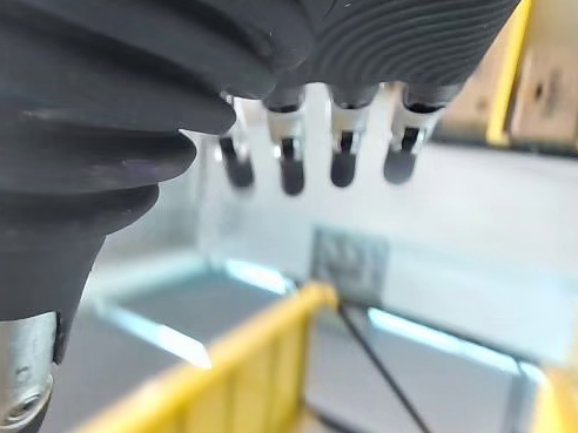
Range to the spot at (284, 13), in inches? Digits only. 2.7
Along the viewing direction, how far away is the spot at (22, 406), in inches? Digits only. 4.7
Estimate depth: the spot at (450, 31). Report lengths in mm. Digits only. 95
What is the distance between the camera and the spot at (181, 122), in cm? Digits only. 7.2
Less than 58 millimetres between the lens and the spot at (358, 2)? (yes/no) No.
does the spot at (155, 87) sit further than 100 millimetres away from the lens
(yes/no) No.
